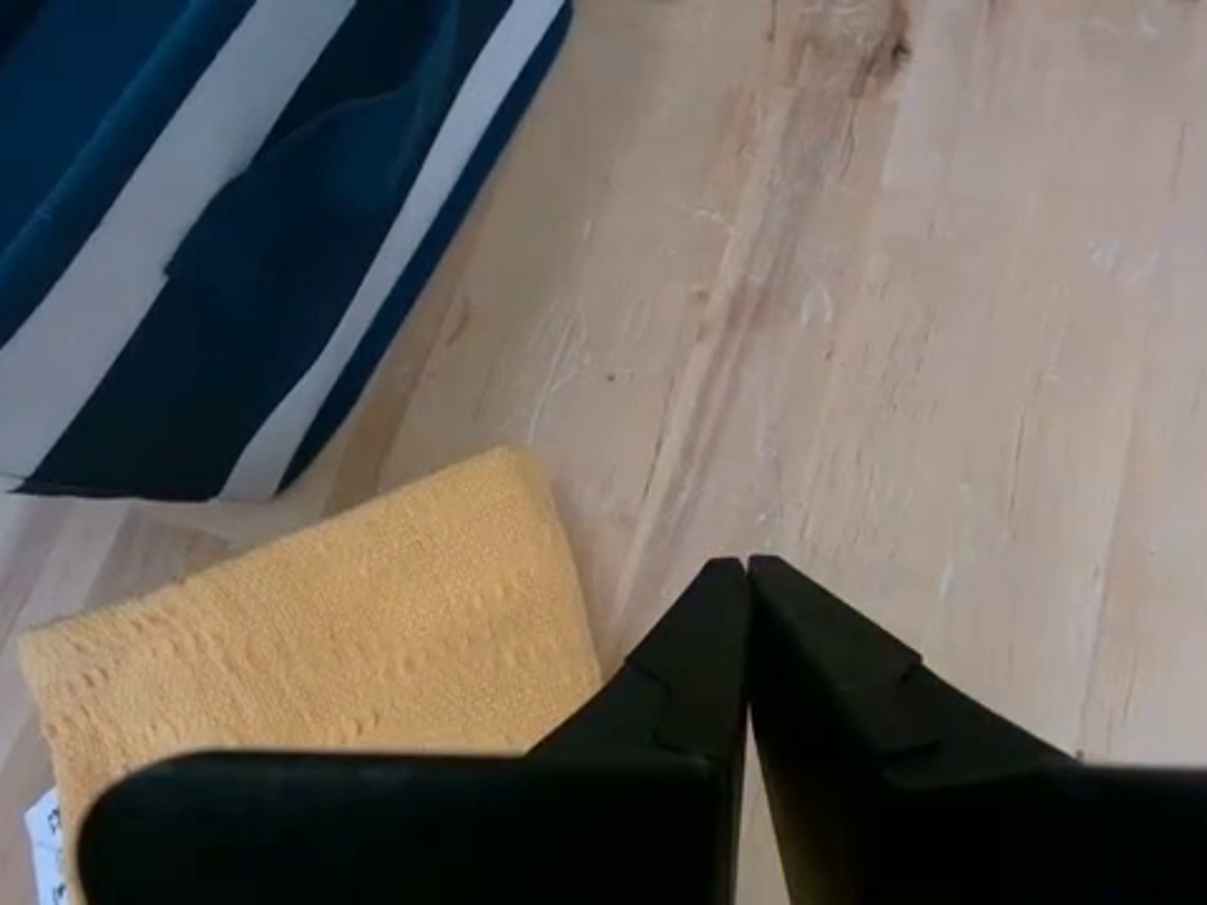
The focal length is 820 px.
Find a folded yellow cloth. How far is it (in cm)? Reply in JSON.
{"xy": [313, 627], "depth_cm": 21.0}
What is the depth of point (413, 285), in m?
0.27
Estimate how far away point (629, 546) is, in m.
0.25
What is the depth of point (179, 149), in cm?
15.9
